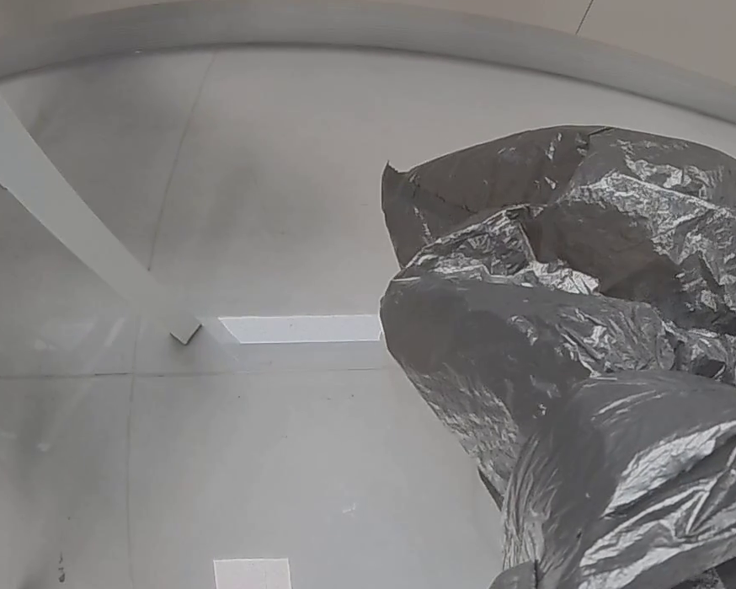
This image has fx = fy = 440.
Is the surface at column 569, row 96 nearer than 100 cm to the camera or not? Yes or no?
yes
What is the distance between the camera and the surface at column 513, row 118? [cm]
approximately 55.9 cm
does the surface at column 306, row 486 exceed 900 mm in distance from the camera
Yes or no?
no
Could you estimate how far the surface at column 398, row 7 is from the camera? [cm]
approximately 53.4 cm
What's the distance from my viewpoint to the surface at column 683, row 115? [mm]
approximately 587 mm
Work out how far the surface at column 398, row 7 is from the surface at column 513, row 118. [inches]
approximately 8.4 in
